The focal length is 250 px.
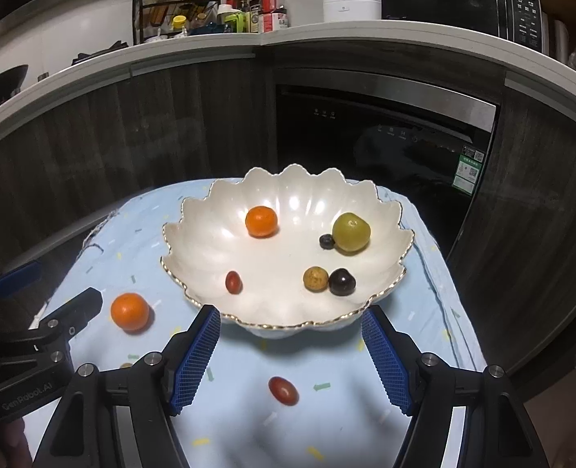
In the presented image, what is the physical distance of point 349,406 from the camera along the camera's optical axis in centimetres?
17.2

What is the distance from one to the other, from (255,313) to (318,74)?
54.9 centimetres

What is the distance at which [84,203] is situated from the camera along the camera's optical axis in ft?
1.629

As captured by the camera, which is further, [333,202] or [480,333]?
[480,333]

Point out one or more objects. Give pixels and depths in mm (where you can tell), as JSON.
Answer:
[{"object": "blueberry", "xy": [326, 241], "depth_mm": 320}, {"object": "dark grape", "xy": [342, 282], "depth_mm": 254}, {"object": "red grape tomato", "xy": [283, 390], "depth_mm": 178}, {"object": "brown longan", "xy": [315, 278], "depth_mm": 262}, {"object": "bottle rack", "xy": [177, 3]}, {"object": "white cooker", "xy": [352, 6]}]

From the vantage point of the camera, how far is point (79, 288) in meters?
0.268

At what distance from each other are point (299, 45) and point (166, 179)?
0.507 m

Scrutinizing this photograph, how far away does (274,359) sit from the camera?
21.6 cm

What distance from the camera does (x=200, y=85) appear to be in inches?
21.92

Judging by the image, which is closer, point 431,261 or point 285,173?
point 431,261

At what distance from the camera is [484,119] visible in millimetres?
284

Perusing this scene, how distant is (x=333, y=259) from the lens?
0.311 meters

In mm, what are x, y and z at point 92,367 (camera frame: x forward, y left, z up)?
(58, 67, -45)

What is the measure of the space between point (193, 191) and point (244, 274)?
0.264m

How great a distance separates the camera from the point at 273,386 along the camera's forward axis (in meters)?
0.184

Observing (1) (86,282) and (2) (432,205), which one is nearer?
(1) (86,282)

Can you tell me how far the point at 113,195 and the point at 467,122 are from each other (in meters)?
0.802

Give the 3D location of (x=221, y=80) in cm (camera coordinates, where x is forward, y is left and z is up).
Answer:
(58.5, 18.3, 42.5)
